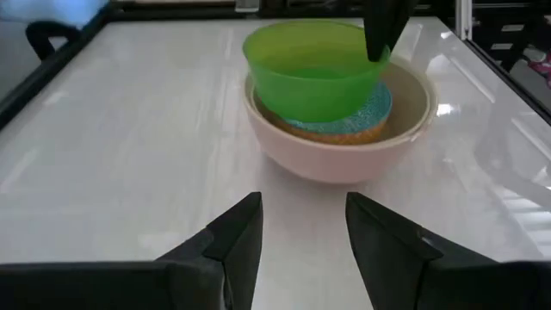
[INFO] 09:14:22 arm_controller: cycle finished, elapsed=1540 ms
Operator: What's nearer the camera in this picture, point (178,139) or point (453,51)?
Robot: point (178,139)
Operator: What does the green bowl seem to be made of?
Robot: It seems to be made of translucent plastic.
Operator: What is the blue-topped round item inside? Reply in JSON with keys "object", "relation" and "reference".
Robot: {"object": "blue-topped round item", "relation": "in", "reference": "pale pink bowl"}
Operator: please estimate depth for the cream bowl seen at (344,151)
I need it in inches. Leave out the unit.
Robot: 8.7
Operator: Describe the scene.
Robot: A pale pink bowl sits on a glossy white table, with a round blue-topped item inside it. A green bowl is tilted over it, with a black gripper-like part at its rim. Two black gripper fingers reach in from the bottom of the view.
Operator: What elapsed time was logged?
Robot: The logged elapsed time was 1540 ms.
